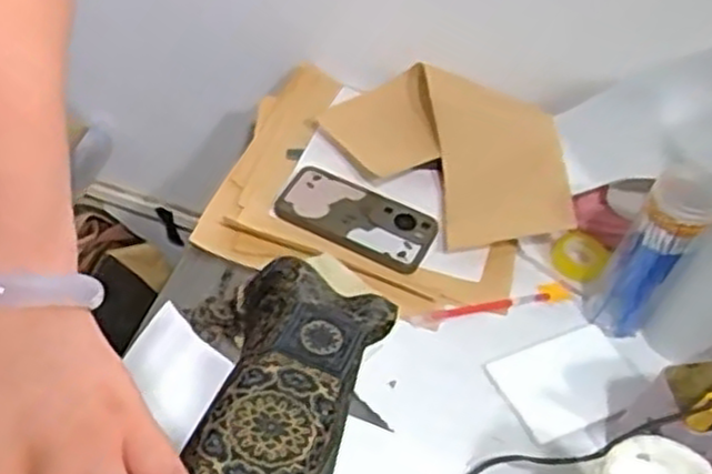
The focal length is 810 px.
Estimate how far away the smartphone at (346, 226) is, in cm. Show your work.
Edges: (284, 189), (428, 250)
True size parallel to the image plane ≈ 16.2 cm
Size in pixels = sqrt((428 - 284)^2 + (250 - 189)^2) = 156 px
Distance from the camera = focal length * true size / size in pixels = 810 * 16.2 / 156 = 84.1 cm
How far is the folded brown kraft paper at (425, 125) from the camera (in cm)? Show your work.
Edges: (402, 72), (569, 229)
True size parallel to the image plane ≈ 24.1 cm
Size in pixels = sqrt((569 - 402)^2 + (229 - 72)^2) = 229 px
Distance from the camera = focal length * true size / size in pixels = 810 * 24.1 / 229 = 85.2 cm
